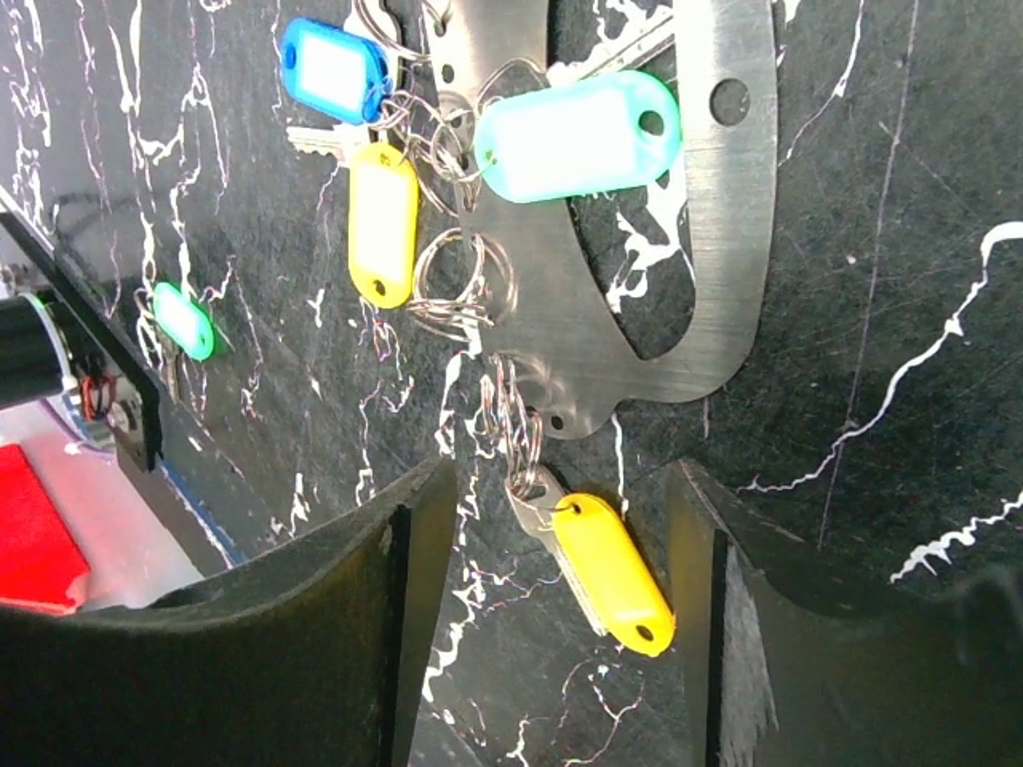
[INFO] viewer distance to the blue tag @ (x=334, y=71) (centimetres): 18.8
[INFO] object length the yellow-tagged key @ (x=635, y=615) (centimetres): 4.9
